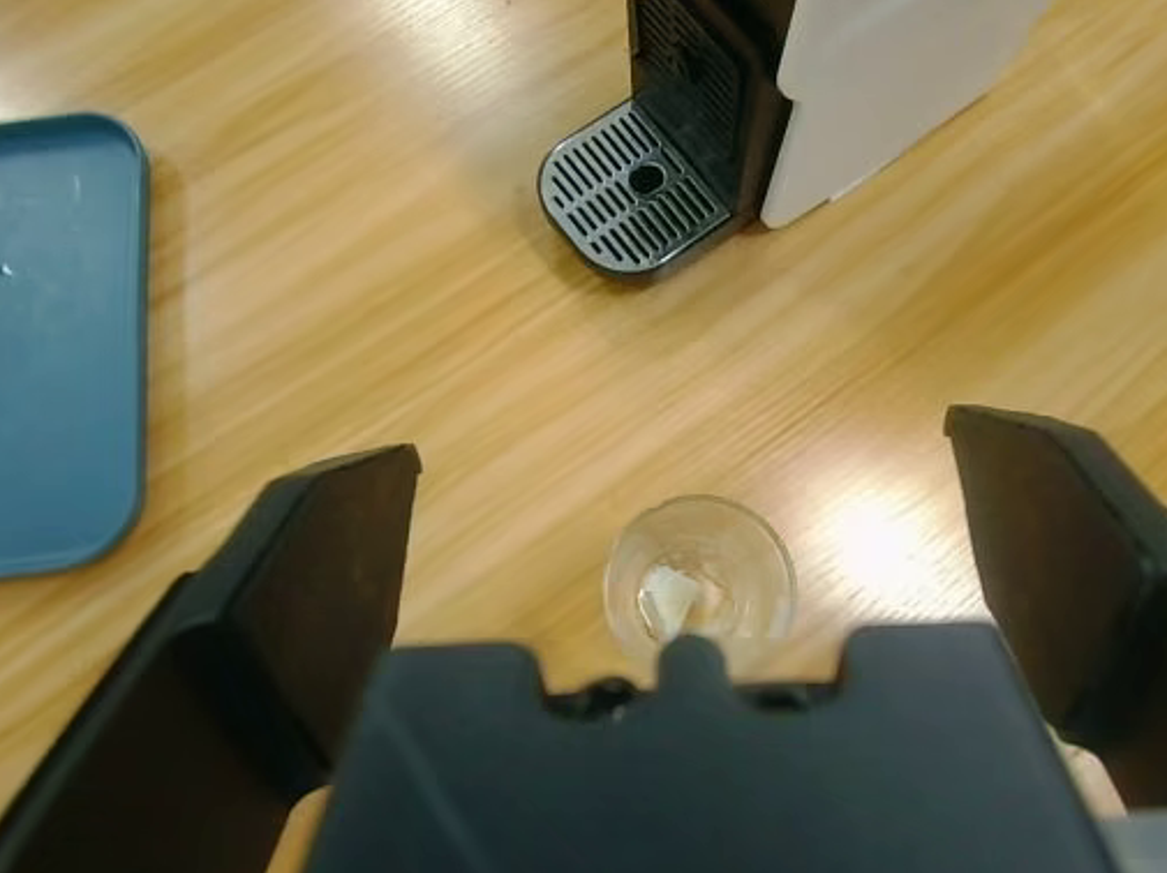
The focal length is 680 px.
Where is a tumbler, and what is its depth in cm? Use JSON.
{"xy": [701, 573], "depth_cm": 33.8}
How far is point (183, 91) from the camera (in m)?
0.367
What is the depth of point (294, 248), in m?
0.354
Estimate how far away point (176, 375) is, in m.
0.337
